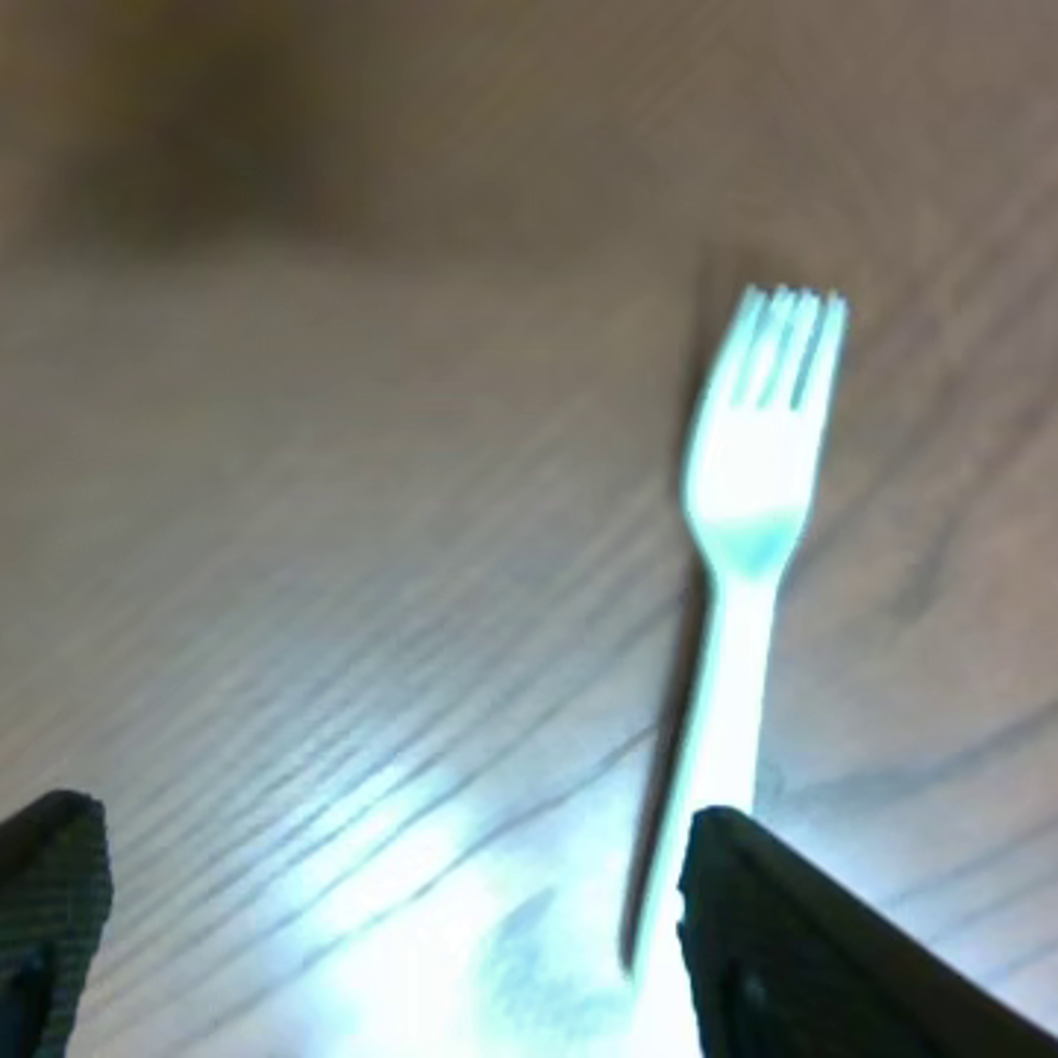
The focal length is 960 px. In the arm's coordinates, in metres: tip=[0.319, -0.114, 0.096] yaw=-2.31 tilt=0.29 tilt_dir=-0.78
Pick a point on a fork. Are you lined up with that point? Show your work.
Fork: at (753, 454)
Going straight down, the gripper lands at: (383, 616)
Offset right in the picture ~ 0.076 m
Offset up in the picture ~ 0.035 m
Picture right, in the arm's axes = (cos(yaw), sin(yaw)) = (cos(-2.31), sin(-2.31)) = (-0.674, -0.739)
Picture up, in the arm's axes = (-sin(yaw), cos(yaw)) = (0.739, -0.674)
Move = offset right * picture right + offset up * picture up = 0.076 * (-0.674, -0.739) + 0.035 * (0.739, -0.674) = (-0.025, -0.080) m
Goal = tip + move = (0.319, -0.114) + (-0.025, -0.080) = (0.294, -0.194) m
Length of the move = sqrt((-0.025)**2 + (-0.080)**2) = 0.084 m
Lined up (within 0.02 m)? 0.084 >= 0.02, so no
